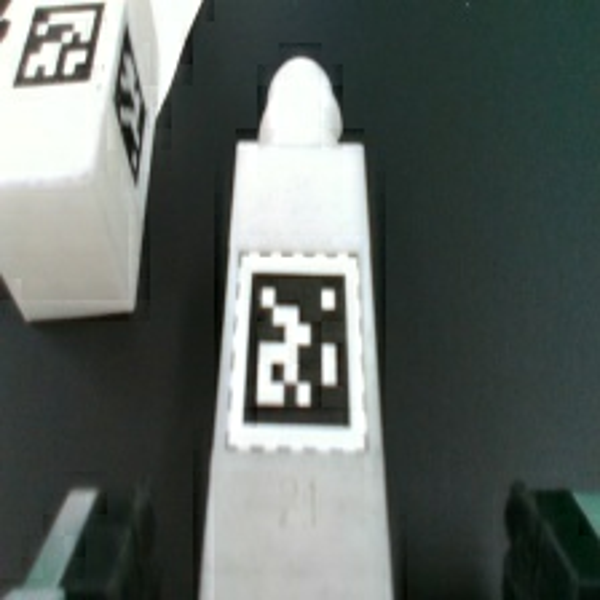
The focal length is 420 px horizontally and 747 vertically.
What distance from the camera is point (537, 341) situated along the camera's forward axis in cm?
11.9

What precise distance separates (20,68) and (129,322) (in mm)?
45

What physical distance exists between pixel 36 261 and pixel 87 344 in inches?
0.70

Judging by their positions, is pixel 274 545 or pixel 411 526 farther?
pixel 411 526

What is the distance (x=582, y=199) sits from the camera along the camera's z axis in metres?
0.137

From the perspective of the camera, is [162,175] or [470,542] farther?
[162,175]

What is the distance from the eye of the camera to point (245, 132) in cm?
14.5

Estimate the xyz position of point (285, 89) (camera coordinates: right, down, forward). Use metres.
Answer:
(-0.005, -0.031, 0.113)

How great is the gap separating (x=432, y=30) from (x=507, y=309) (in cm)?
7.4

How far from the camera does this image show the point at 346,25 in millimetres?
165

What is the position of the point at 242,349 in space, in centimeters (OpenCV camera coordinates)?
(-1.2, 0.6, 8.1)

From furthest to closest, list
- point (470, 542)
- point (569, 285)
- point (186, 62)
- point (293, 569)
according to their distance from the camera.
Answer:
1. point (186, 62)
2. point (569, 285)
3. point (470, 542)
4. point (293, 569)

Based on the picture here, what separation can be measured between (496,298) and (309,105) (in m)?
0.063

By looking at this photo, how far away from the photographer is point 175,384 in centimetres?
11.3

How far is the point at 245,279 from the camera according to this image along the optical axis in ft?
0.284

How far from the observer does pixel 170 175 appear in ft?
0.452

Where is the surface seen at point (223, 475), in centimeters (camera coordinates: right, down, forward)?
(-1.4, 1.7, 7.2)

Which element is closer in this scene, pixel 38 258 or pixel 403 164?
pixel 38 258

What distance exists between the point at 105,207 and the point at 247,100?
0.201ft

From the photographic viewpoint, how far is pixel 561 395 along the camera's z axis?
11.4 centimetres

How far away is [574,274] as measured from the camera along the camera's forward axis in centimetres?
12.7

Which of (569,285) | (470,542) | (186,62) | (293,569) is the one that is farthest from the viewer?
(186,62)

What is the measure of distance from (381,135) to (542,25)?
7.6 cm
